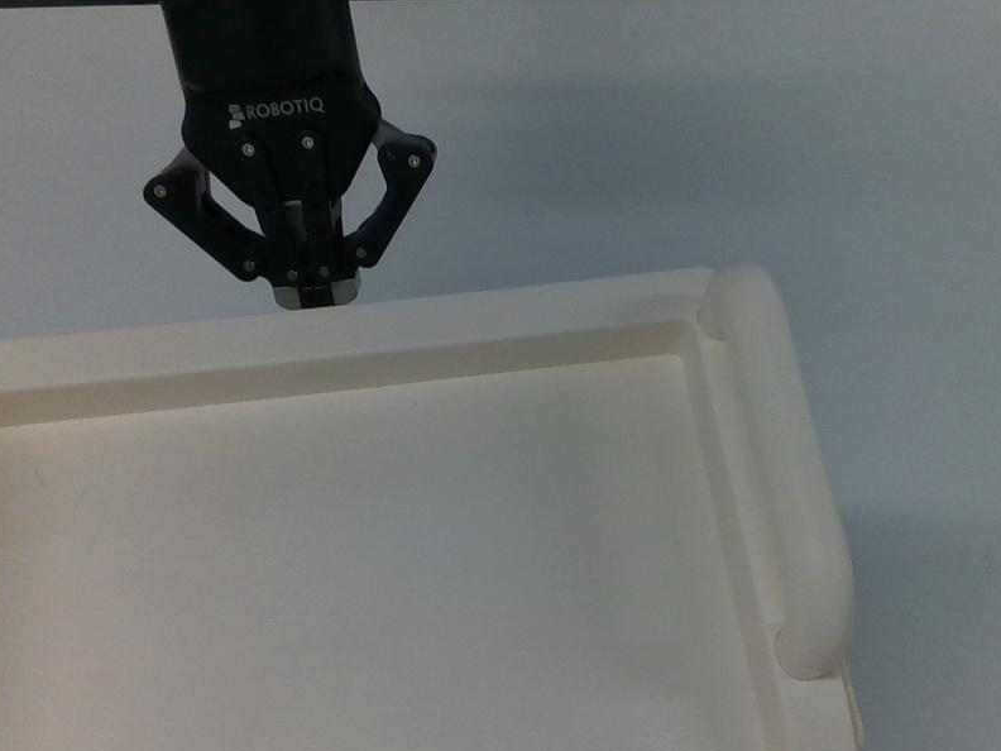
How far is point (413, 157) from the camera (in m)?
0.476
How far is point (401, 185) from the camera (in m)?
0.482
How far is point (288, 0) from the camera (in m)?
0.432
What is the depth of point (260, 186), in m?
0.477
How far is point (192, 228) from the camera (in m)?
0.490
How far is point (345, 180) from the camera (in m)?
0.484
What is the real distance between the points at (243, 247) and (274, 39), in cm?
9.8
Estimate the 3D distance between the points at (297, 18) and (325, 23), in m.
0.013
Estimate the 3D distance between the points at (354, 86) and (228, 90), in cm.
5.3
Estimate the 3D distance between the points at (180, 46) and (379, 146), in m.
0.088
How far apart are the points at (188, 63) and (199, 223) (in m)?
0.071
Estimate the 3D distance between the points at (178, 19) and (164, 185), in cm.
7.3
